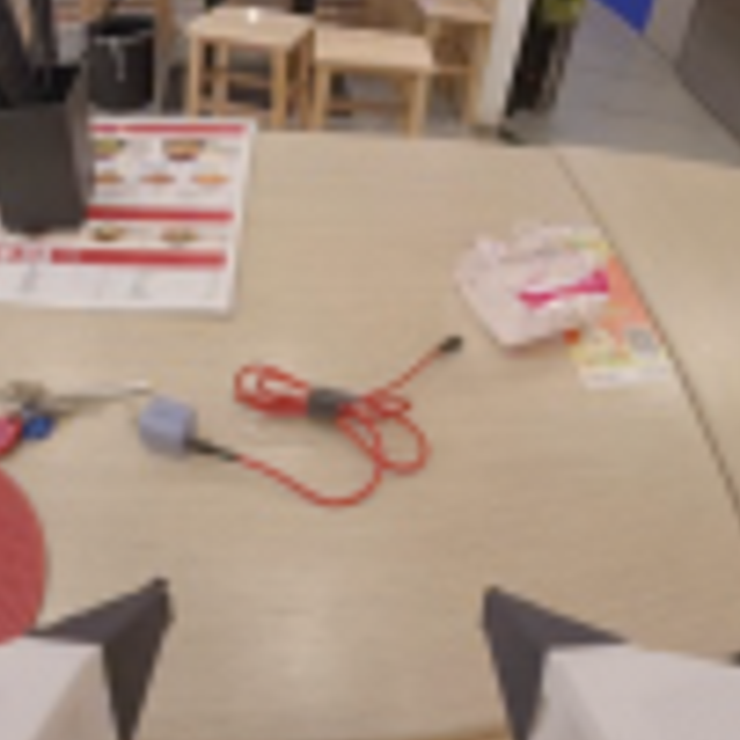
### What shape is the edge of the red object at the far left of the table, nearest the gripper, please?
Rounded, like a circle

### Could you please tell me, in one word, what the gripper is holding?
Nothing

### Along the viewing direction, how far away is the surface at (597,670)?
3.7 in.

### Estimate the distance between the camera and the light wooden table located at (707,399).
19.3 in.

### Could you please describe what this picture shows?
A gripper's two open jaws face a light wooden table with a bundled red cable attached to a small bluish-grey block, a printed menu sheet, keys and a pale packet on it, with wooden stools in the background.

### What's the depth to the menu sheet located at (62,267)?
18.9 in.

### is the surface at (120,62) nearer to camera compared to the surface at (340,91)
Yes.

